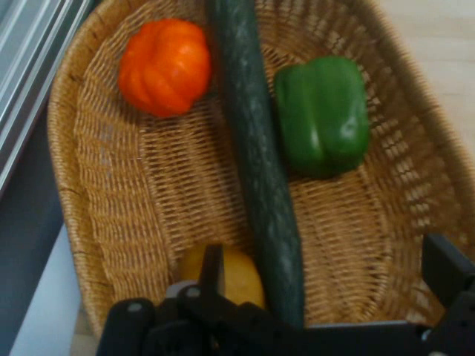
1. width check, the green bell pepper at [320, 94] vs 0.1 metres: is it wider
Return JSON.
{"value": false}
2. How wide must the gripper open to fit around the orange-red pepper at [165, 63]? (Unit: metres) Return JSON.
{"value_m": 0.072}
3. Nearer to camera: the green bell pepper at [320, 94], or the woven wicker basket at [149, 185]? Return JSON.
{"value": "green bell pepper"}
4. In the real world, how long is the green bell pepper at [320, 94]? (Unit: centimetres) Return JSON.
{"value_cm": 8.6}
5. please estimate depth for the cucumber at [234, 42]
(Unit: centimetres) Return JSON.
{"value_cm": 32.6}
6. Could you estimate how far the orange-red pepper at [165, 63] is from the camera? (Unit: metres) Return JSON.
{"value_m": 0.336}
